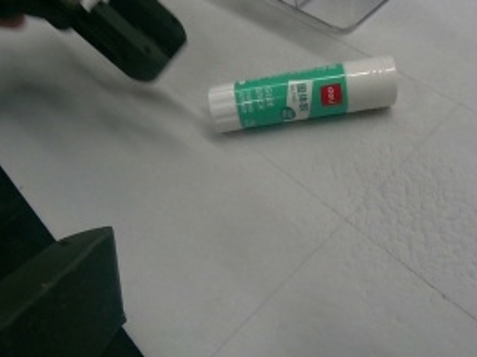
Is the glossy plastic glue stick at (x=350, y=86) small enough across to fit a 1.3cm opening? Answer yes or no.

no

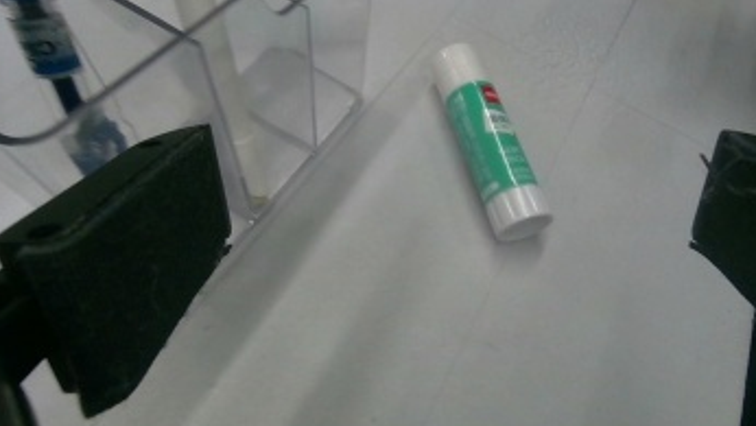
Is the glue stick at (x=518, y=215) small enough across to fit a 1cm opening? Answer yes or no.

no

